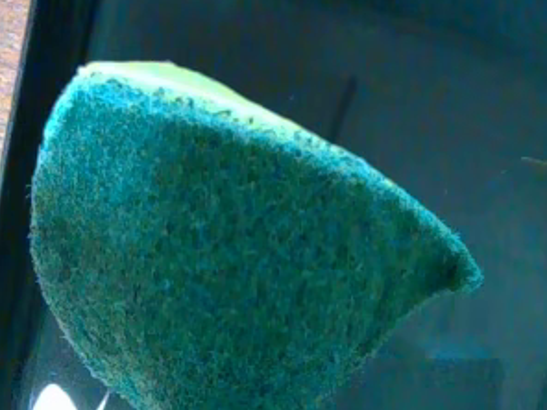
The green sponge at pixel <241, 257> less wide than 13 cm?
A: No
B: Yes
B: Yes
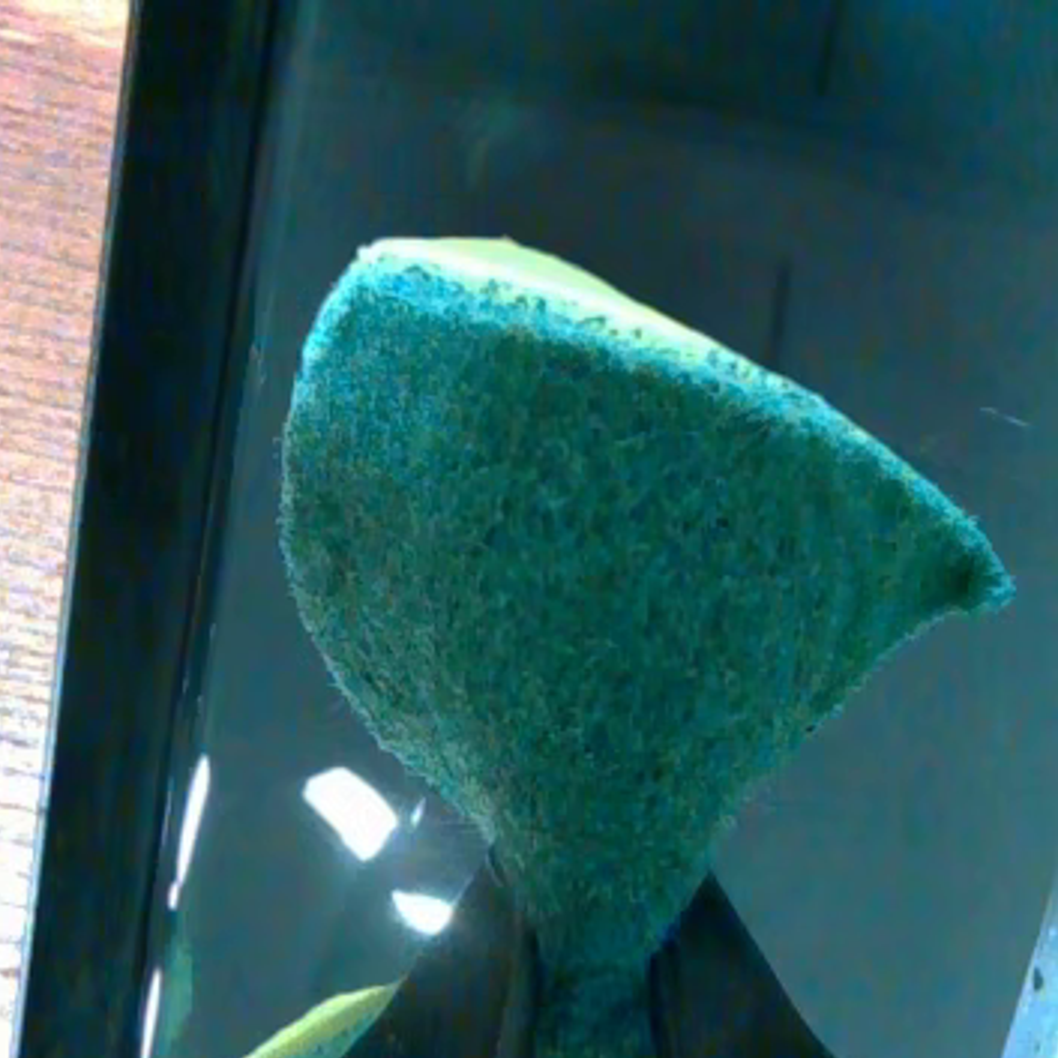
The dark green sponge at pixel <621, 555> less wide than 9 cm?
A: No
B: Yes
B: Yes
